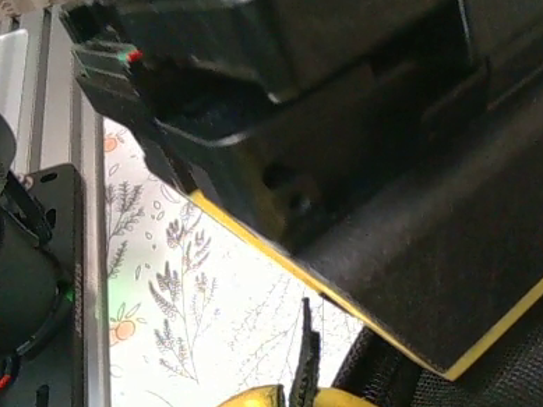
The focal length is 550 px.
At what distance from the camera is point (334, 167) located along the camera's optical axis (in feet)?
0.23

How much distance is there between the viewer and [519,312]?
98 mm

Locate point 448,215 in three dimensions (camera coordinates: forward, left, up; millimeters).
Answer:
(76, -25, -2)

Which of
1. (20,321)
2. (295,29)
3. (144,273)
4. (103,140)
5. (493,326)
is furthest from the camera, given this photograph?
(103,140)

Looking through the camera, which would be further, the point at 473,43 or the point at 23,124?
the point at 23,124

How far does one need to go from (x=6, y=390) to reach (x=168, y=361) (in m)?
0.08

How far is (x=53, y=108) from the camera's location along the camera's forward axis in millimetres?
404

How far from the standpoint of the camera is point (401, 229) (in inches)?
2.89

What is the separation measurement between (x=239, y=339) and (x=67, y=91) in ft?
0.83

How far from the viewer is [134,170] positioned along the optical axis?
0.35m

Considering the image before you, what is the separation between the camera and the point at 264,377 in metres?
0.25

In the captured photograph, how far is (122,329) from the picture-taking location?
0.918 ft

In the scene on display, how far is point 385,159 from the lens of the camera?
0.07 m

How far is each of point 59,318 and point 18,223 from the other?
5.2 centimetres

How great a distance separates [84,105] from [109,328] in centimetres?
18.6

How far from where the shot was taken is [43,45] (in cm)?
45.9

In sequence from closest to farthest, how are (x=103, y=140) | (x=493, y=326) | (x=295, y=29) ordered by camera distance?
(x=295, y=29), (x=493, y=326), (x=103, y=140)

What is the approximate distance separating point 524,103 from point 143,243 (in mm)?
258

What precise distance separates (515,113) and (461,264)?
0.02 meters

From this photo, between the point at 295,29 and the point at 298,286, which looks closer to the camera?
the point at 295,29

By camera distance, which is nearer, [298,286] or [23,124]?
[298,286]

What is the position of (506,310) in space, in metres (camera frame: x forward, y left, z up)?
(0.095, -0.042, -0.019)

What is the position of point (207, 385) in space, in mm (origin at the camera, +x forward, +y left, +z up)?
(252, 30, -84)
